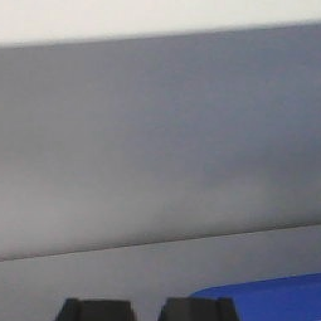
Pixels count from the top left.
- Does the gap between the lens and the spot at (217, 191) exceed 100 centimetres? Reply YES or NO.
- NO
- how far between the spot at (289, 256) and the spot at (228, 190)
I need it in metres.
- 0.087 metres
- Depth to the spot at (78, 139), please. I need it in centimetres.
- 56.4 centimetres
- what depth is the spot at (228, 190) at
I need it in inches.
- 24.0 inches
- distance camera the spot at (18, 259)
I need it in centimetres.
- 58.6 centimetres
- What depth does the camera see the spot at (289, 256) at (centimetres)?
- 56.9 centimetres
